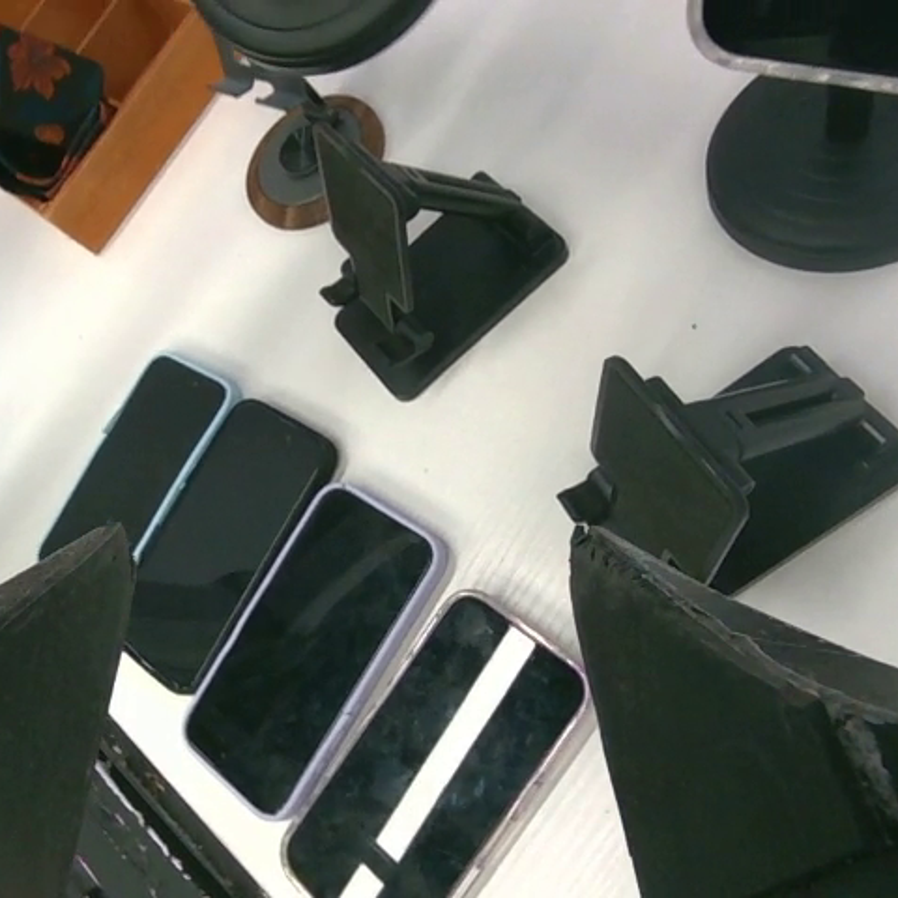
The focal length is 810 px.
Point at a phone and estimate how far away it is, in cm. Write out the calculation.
Location: (330, 618)
Endpoints: (225, 781), (396, 515)
Apparent size = √((396 - 225)² + (781 - 515)²) = 316 px
Actual size ≈ 14.8 cm
Depth = focal length × actual size / apparent size = 810 × 14.8 / 316 = 37.9 cm
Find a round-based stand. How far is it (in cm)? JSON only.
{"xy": [854, 173], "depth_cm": 33.6}
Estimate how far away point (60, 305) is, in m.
0.56
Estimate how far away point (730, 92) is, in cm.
39.1
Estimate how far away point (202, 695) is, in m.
0.40
